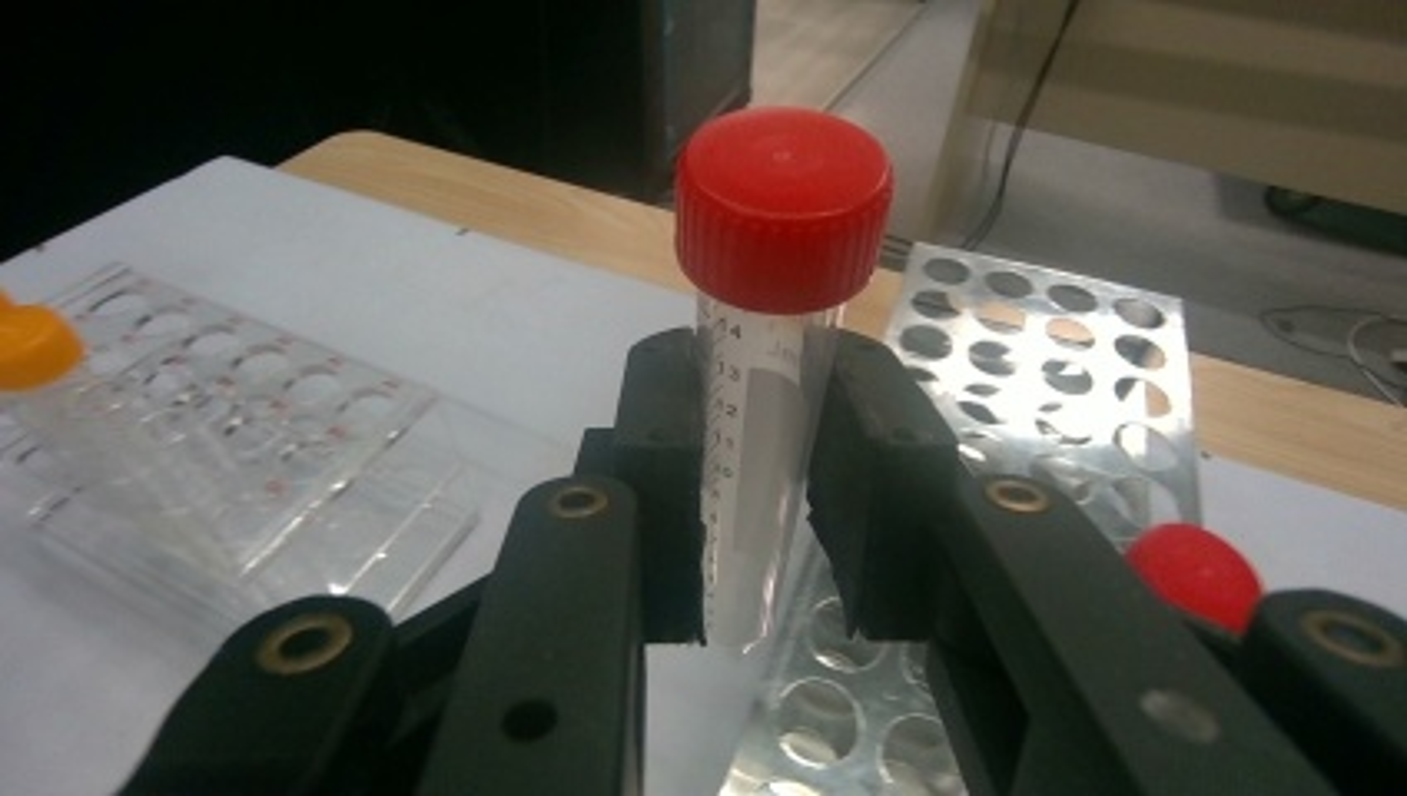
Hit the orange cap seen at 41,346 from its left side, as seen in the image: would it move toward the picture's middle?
yes

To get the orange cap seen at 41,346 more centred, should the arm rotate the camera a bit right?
no

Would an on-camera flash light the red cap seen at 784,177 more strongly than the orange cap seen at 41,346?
yes

